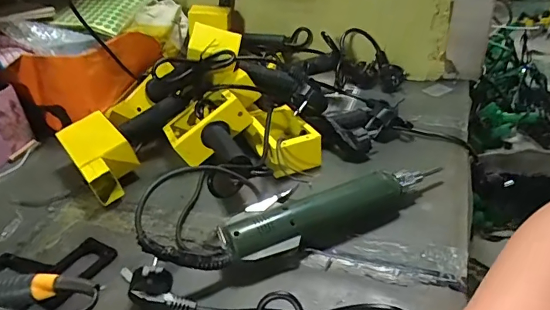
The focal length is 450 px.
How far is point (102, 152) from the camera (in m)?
0.52
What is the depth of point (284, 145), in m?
0.54
